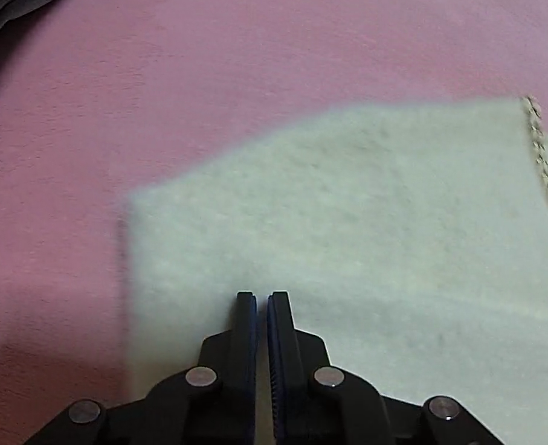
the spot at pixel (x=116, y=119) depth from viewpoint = 5.1 inches.
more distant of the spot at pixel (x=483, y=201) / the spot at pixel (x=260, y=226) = The spot at pixel (x=483, y=201).
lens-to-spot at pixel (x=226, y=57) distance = 5.8 inches.
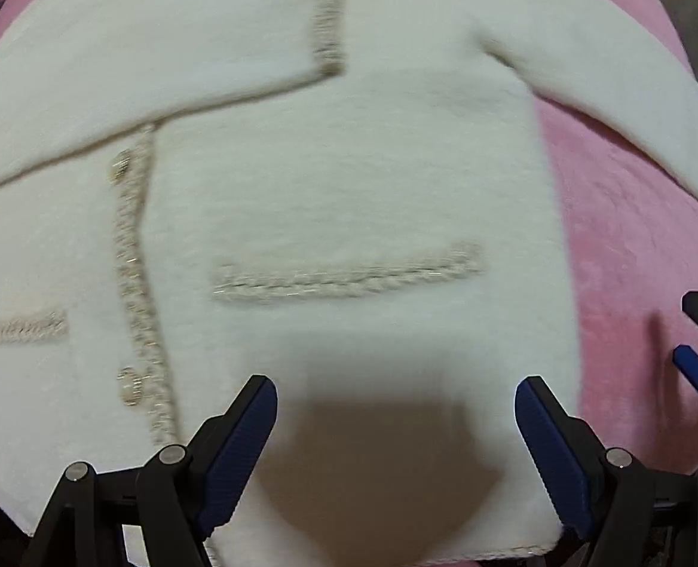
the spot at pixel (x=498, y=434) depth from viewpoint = 6.6 inches.
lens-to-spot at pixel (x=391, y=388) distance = 6.7 inches.
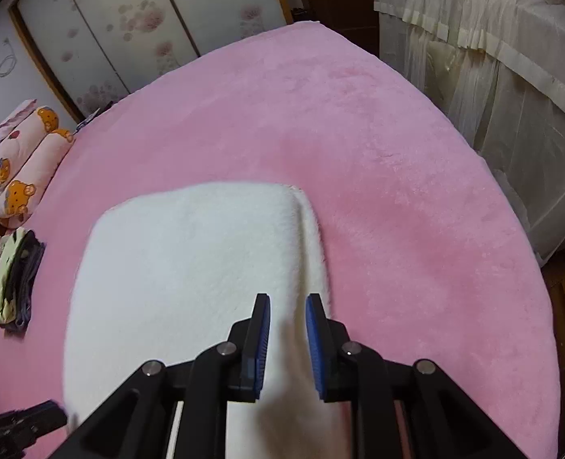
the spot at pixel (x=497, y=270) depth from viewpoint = 6.5 inches.
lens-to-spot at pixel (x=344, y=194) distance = 10.3 inches.
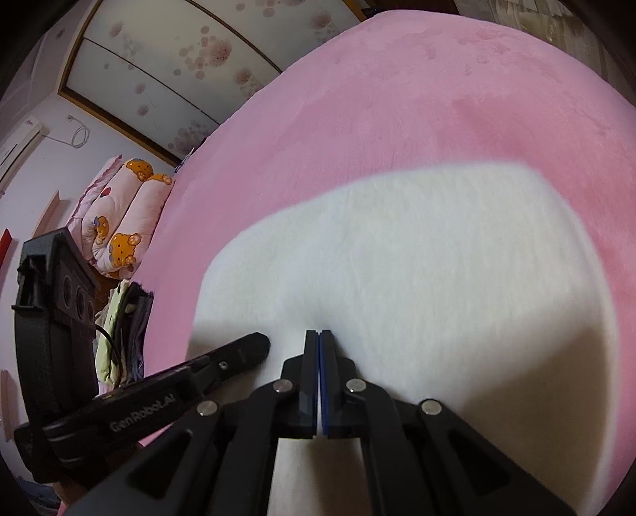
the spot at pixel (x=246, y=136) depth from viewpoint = 22.9 inches.
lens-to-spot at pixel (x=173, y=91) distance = 51.3 inches.
